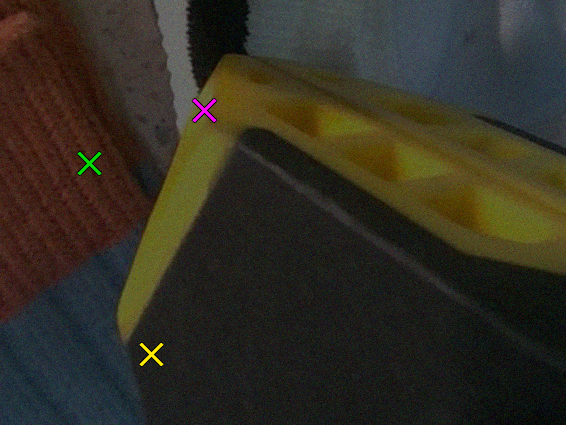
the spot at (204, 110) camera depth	2.7 in
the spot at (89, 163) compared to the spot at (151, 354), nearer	The spot at (151, 354)
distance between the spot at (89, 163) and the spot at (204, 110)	1.8 in
